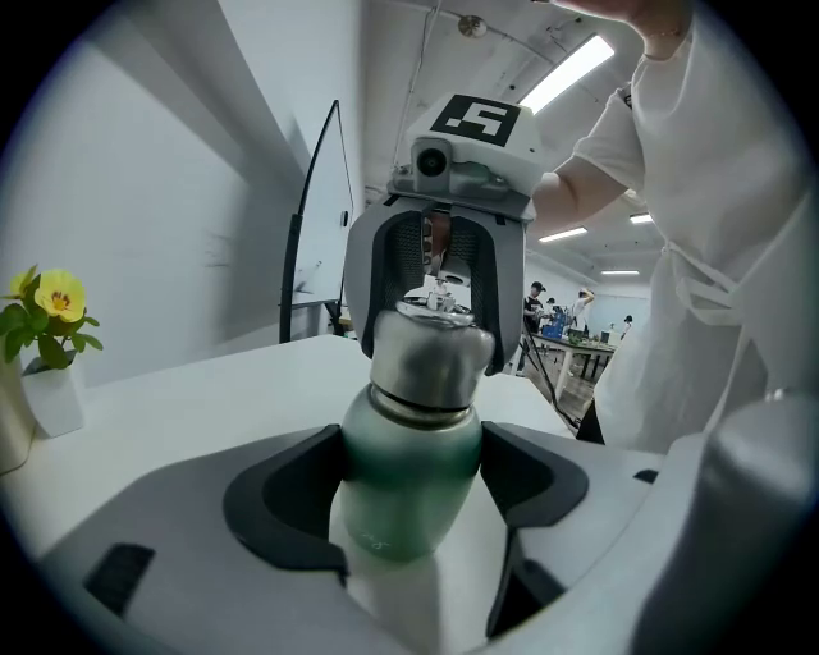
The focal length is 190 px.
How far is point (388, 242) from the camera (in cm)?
11.6
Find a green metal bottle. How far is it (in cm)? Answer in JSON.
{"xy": [407, 481], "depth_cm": 7.7}
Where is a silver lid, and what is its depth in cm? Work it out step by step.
Location: (434, 349)
Endpoints: (419, 408), (437, 321)
Span in the image = √((437 - 419)² + (408 - 321)²) = 89 px
Actual span ≈ 3.8 cm
Depth = focal length × actual span / span in the image = 190 × 3.8 / 89 = 8.1 cm
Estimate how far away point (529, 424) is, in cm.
24.6
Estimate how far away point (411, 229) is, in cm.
12.3
